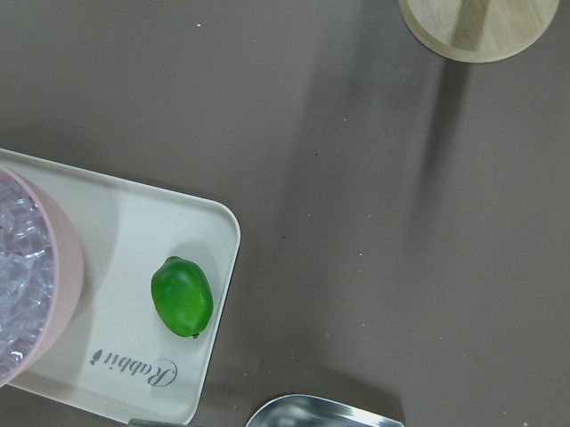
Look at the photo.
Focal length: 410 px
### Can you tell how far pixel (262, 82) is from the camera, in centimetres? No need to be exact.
Its depth is about 41 cm.

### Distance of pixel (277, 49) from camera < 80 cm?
yes

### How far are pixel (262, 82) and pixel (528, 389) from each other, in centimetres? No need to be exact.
Roughly 37 cm.

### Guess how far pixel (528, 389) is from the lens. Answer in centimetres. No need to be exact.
I'd say 36 cm.

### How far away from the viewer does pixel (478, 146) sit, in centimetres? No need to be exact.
That's 38 cm.

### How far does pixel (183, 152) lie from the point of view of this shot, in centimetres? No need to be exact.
Roughly 41 cm from the viewpoint.

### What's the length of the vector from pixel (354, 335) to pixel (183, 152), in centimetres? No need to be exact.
It's about 24 cm.

